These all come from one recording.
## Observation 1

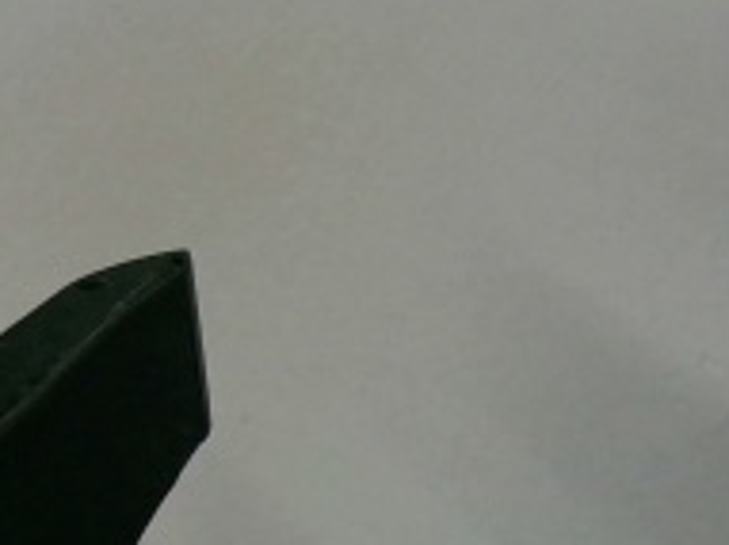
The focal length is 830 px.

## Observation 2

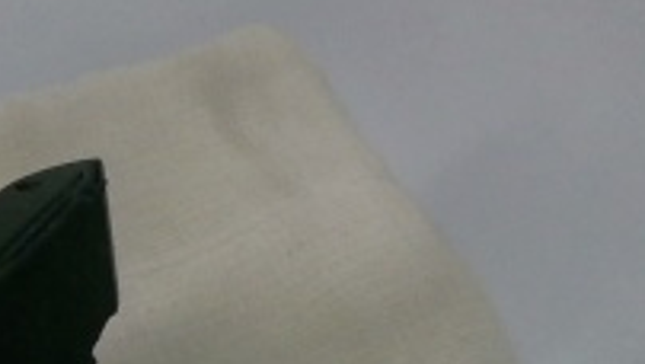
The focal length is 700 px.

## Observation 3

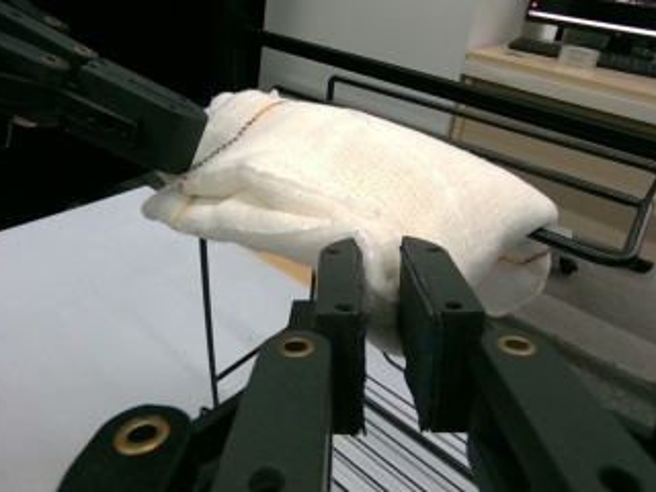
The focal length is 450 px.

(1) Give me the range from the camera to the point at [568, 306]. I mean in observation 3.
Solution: About 150.9 cm.
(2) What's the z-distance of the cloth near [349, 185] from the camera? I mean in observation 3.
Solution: 13.1 cm from the camera.
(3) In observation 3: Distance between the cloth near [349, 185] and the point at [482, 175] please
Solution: Approximately 3.9 cm.
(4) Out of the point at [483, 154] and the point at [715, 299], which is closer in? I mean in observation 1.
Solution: The point at [715, 299].
